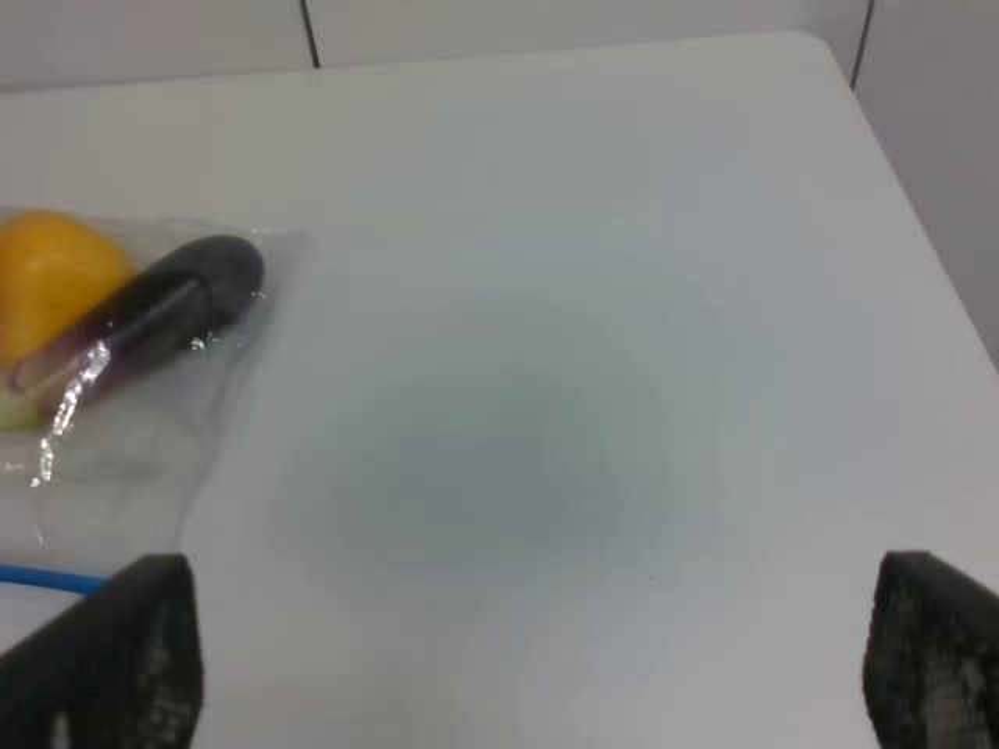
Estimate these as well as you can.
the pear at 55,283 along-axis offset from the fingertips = 35.6 cm
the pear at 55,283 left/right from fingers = 21.0 cm left
